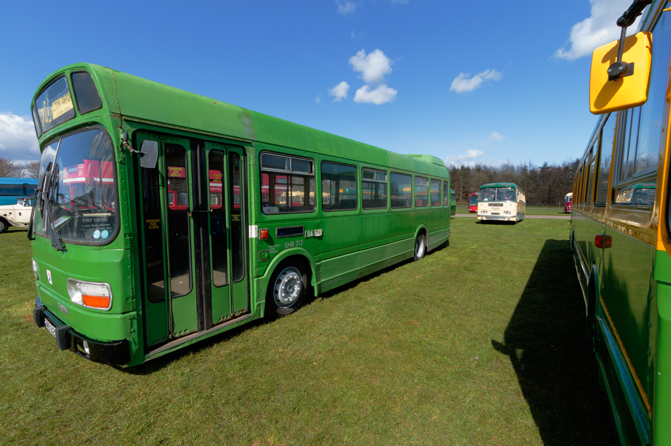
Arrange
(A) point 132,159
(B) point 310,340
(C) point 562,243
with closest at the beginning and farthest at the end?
1. (A) point 132,159
2. (B) point 310,340
3. (C) point 562,243

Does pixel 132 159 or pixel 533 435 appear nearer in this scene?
pixel 533 435

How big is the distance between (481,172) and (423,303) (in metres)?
71.4

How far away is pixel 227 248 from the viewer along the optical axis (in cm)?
398

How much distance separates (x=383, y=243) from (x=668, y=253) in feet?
19.8

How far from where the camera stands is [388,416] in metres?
2.79

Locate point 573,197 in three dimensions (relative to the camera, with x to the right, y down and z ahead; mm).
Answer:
(8892, -951, 11547)

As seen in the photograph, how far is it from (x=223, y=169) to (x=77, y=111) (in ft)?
4.96

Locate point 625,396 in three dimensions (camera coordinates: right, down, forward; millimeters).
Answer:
(1697, 1014, 1805)

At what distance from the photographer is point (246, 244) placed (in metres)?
4.18

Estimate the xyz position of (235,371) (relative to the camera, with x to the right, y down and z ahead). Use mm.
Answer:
(-1112, 1645, 3424)

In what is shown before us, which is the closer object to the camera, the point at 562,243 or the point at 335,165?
the point at 335,165

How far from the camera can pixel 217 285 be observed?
3889 mm

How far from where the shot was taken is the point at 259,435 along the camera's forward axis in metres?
2.58

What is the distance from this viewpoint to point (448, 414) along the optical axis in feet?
9.16

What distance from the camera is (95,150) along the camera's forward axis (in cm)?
309

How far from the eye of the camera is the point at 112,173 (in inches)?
118

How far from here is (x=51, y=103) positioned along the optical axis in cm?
351

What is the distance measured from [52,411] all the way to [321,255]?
3.70 m

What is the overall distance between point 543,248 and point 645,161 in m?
11.7

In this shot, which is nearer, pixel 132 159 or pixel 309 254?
pixel 132 159

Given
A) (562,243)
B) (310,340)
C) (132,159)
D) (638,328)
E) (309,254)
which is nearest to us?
(638,328)

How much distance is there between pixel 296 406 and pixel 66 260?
2806mm
